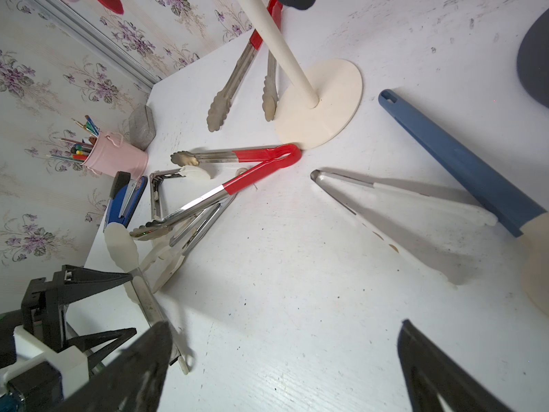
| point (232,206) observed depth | 0.38 m. |
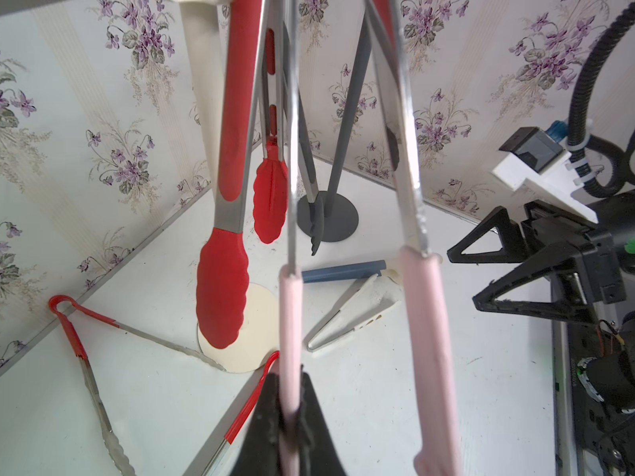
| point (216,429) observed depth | 0.34 m. |
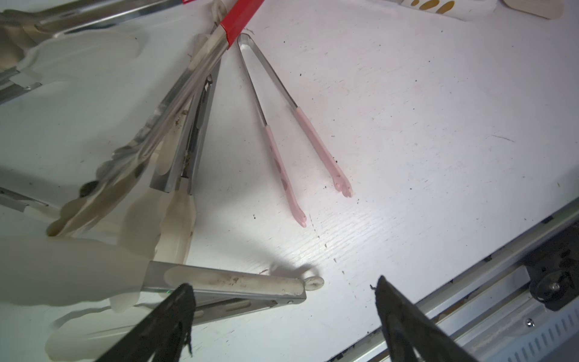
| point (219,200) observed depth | 0.21 m. |
